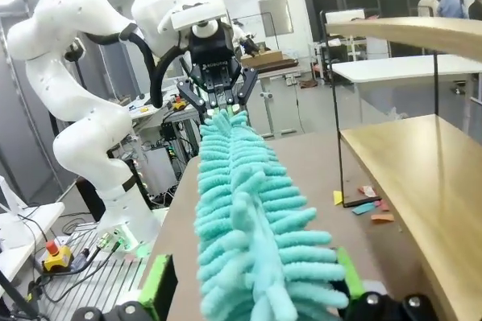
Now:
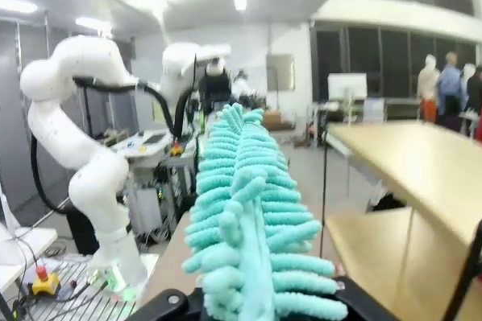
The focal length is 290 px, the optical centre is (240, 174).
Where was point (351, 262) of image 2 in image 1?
[375, 167]
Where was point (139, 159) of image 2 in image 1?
[143, 120]
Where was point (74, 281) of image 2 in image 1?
[86, 249]
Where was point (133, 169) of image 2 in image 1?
[139, 131]
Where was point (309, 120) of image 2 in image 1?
[312, 60]
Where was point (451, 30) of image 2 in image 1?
out of view
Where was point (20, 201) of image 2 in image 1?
[35, 188]
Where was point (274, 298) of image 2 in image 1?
on the gripper
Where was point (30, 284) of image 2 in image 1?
[43, 261]
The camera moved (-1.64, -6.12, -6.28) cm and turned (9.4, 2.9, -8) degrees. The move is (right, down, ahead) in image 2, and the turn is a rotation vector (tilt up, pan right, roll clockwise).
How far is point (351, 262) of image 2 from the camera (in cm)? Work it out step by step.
Match in image 1: (375, 167)
Lens distortion: too large to triangulate
Estimated depth ≈ 40.6 cm
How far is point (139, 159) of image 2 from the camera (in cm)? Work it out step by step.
Match in image 1: (143, 120)
Lens distortion: small
With the camera's turn undone = (143, 120) rotated by (-9.4, -2.9, 8) degrees = (134, 154)
Parallax in x = 134 - 139 = -5 px, too small to triangulate
Estimated depth ≈ 232.2 cm
